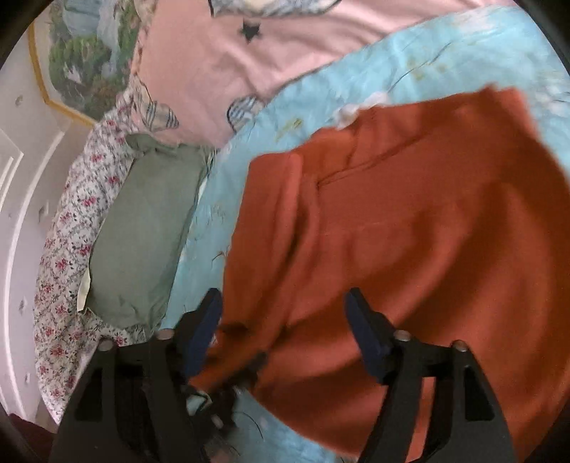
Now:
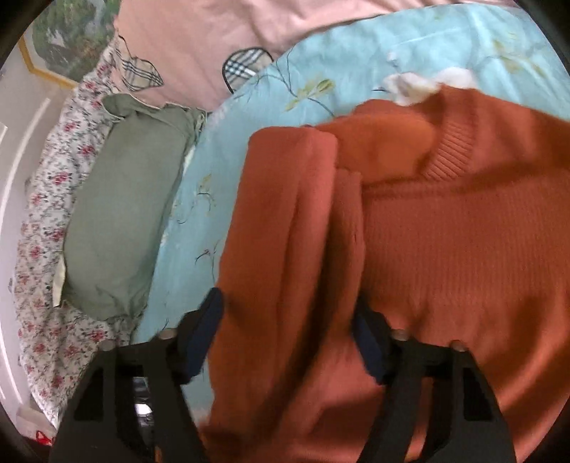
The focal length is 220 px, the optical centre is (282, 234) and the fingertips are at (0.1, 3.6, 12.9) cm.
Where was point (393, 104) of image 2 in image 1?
[334, 129]
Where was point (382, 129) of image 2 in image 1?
[326, 145]
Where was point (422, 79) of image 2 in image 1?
[355, 106]
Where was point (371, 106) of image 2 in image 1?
[320, 132]
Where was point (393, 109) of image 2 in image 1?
[333, 131]
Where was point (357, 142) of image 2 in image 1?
[312, 156]
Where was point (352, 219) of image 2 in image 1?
[311, 202]
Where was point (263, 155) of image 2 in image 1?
[258, 175]
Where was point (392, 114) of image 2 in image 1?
[332, 135]
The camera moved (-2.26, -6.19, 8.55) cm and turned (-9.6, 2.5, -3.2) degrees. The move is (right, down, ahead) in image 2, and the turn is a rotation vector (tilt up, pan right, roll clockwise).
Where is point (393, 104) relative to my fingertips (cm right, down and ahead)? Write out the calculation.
Same point in image 1: (334, 129)
Lens distortion: too large to triangulate
Depth by eye ≈ 12.0 cm
Right of the camera ≈ 7.8 cm
Down from the camera ≈ -9.1 cm
Offset = (right, down, depth) - fingertips = (7.8, -9.1, 12.0) - (0.1, 3.6, 12.9) = (7.7, -12.7, -0.9) cm
Would closing now pinch that exact spot? no
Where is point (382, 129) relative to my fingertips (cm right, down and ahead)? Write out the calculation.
Same point in image 1: (326, 145)
Lens distortion: too large to triangulate
Depth by eye ≈ 12.1 cm
Right of the camera ≈ 6.5 cm
Down from the camera ≈ -6.9 cm
Offset = (right, down, depth) - fingertips = (6.5, -6.9, 12.1) - (0.1, 3.6, 12.9) = (6.4, -10.5, -0.8) cm
Would closing now pinch that exact spot? no
